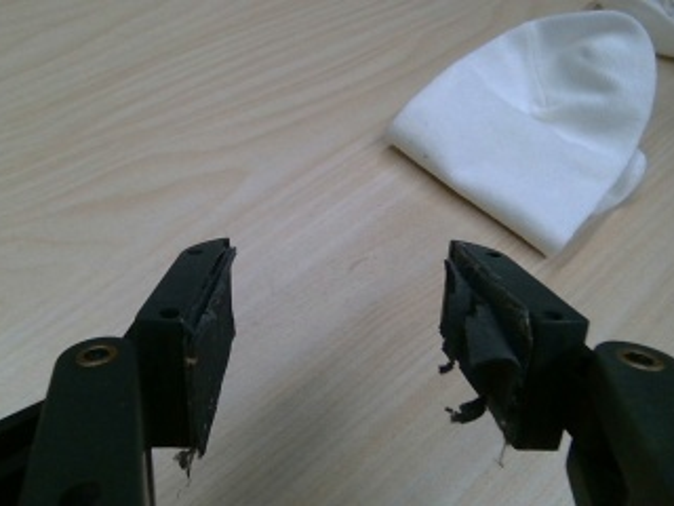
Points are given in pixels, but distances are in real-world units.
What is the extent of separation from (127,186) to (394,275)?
10.6 centimetres

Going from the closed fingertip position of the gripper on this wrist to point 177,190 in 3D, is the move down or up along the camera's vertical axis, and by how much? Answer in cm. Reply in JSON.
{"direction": "up", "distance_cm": 3.1}

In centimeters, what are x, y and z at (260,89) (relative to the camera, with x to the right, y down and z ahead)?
(-3.6, -7.7, 21.3)

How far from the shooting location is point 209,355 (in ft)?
0.27

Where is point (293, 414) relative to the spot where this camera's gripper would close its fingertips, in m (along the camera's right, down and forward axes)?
(-0.013, 0.040, 0.019)

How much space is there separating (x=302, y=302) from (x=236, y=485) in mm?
59

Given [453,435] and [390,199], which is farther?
[390,199]

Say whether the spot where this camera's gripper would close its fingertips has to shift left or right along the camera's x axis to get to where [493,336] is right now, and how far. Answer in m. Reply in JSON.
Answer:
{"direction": "right", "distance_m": 0.027}

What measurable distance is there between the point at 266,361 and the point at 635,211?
17.1cm

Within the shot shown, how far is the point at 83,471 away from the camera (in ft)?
0.16

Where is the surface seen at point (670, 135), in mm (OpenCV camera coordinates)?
(166, -58, 241)

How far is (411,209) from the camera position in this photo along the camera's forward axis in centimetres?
18.5

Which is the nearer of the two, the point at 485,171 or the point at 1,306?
the point at 1,306

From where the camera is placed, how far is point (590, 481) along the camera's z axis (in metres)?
0.07

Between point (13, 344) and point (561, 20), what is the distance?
0.24 meters

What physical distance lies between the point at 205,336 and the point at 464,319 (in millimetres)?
50

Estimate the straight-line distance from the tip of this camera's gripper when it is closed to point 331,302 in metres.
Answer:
0.04

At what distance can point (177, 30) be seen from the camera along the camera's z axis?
0.23 m

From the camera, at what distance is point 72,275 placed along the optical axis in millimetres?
145

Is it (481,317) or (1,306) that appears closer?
(481,317)

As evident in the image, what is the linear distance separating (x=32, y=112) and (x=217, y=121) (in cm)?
7.7

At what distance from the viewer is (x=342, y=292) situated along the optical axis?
0.16 meters

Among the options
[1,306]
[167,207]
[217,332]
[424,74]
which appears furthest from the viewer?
[424,74]

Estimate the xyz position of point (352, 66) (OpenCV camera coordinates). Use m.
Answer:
(0.008, -0.095, 0.234)

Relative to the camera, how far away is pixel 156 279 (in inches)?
5.88

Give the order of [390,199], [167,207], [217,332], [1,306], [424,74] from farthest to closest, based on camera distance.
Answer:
[424,74]
[390,199]
[167,207]
[1,306]
[217,332]

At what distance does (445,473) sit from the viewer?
13.1 cm
